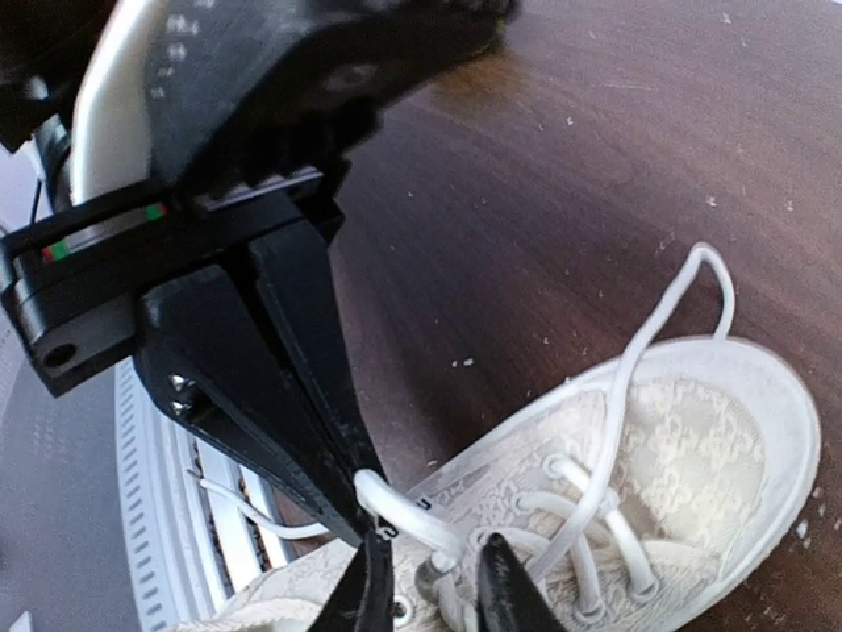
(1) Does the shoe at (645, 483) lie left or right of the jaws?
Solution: Right
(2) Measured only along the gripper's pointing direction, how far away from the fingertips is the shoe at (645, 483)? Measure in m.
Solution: 0.03 meters
